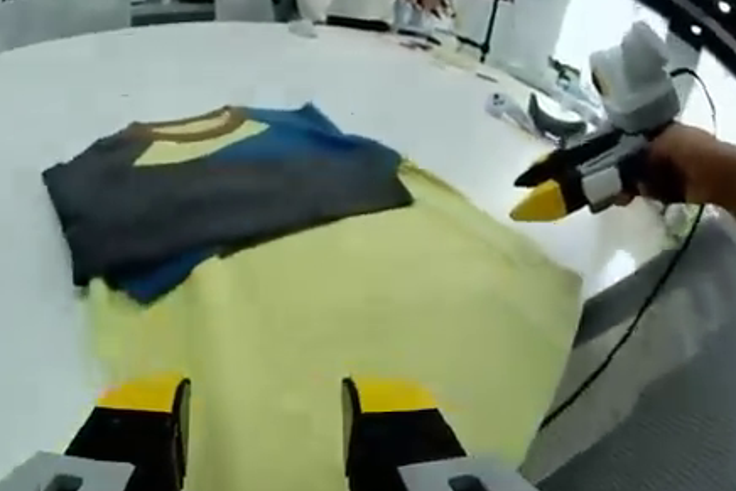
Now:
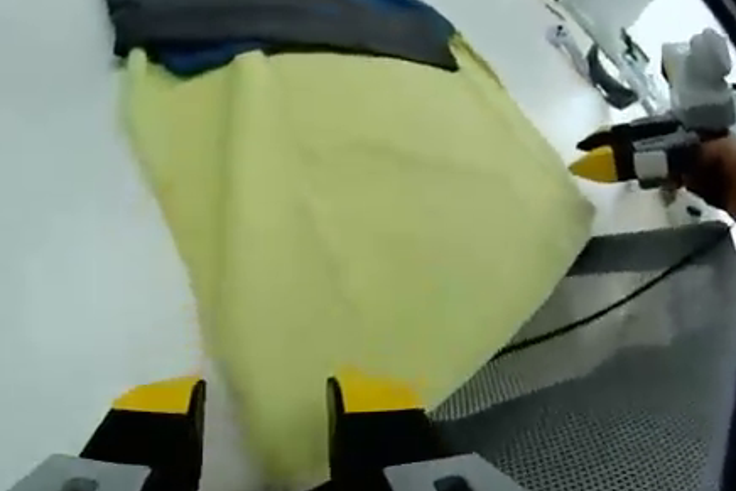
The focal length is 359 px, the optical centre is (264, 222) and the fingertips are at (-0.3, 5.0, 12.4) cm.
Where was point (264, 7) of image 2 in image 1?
[211, 199]
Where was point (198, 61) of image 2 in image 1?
[158, 281]
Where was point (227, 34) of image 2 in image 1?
[180, 244]
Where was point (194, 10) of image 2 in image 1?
[144, 219]
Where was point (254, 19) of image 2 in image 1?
[203, 218]
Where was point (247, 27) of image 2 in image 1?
[198, 231]
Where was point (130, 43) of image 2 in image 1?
[88, 271]
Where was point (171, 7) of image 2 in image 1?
[121, 218]
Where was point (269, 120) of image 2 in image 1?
[238, 332]
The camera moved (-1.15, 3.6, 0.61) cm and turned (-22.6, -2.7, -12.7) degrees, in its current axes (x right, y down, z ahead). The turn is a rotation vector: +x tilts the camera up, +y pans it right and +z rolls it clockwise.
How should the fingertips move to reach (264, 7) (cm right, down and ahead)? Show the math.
Match in image 1: (211, 199)
Lens distortion: too large to triangulate
Depth ≈ 23.7 cm
Right of the camera ≈ -0.1 cm
Down from the camera ≈ -16.2 cm
From the fingertips = (right, down, depth) - fingertips = (-0.1, -16.2, 23.7) - (-0.3, 5.0, 12.4) = (0.2, -21.2, 11.3) cm
Would the fingertips close on that exact spot? no
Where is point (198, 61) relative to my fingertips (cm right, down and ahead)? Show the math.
Match in image 1: (158, 281)
Lens distortion: too large to triangulate
Depth ≈ 19.4 cm
Right of the camera ≈ -3.9 cm
Down from the camera ≈ -9.5 cm
From the fingertips = (right, down, depth) - fingertips = (-3.9, -9.5, 19.4) - (-0.3, 5.0, 12.4) = (-3.6, -14.5, 7.0) cm
Would the fingertips close on that exact spot? no
